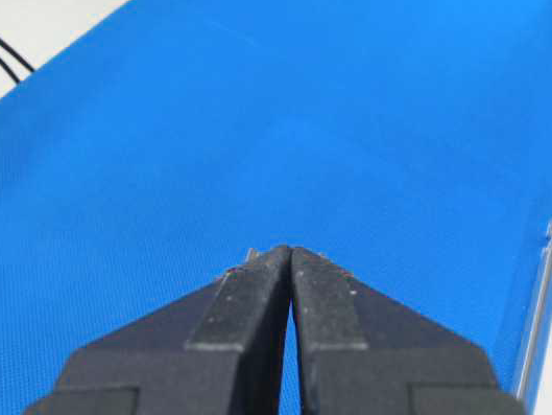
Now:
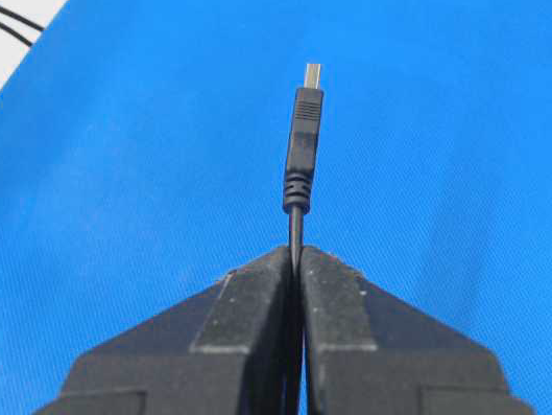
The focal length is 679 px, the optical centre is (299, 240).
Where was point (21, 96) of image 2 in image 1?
[1, 121]
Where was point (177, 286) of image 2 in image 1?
[115, 314]
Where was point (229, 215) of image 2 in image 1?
[176, 259]
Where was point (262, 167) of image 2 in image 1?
[215, 224]
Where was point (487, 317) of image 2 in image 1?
hidden
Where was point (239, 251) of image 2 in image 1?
[180, 292]
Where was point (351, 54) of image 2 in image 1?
[311, 146]
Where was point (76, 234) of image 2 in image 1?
[27, 250]
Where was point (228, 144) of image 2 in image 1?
[186, 199]
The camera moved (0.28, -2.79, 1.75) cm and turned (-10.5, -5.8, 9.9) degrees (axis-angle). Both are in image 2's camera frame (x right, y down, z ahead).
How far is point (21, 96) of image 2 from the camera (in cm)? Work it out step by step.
Same point in image 1: (1, 121)
Lens distortion: small
Without the rotation = (1, 121) rotated by (10.5, 5.8, -9.9) degrees = (42, 44)
Disparity in y = 44 - 96 = -52 px
Pixels from centre = 44 - 240 = -196 px
Depth = (focal length * move down - pixels from centre * move ahead) / disparity = (679 * (-2.79) - (-196) * 1.75) / (-52) = (-1894.41 - (-343)) / (-52) = -1551.41 / (-52) = 29.8 cm
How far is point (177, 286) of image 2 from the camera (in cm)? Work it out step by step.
Same point in image 1: (115, 314)
Lens distortion: small
Without the rotation = (115, 314) rotated by (10.5, 5.8, -9.9) degrees = (192, 213)
Disparity in y = 213 - 286 = -73 px
Pixels from centre = 213 - 240 = -27 px
Depth = (focal length * move down - pixels from centre * move ahead) / disparity = (679 * (-2.79) - (-27) * 1.75) / (-73) = (-1894.41 - (-47.25)) / (-73) = -1847.16 / (-73) = 25.3 cm
